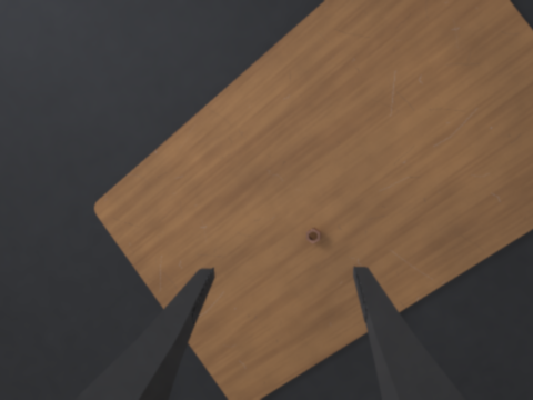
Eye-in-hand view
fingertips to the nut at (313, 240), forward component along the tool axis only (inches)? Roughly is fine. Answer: approximately 3 in
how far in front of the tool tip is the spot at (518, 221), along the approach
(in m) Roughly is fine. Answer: approximately 0.05 m
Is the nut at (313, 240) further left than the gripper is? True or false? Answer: false
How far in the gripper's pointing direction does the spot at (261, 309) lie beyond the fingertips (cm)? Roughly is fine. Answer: approximately 7 cm
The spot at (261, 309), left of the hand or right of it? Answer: left
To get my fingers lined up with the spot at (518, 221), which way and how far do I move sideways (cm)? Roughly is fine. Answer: right by 15 cm
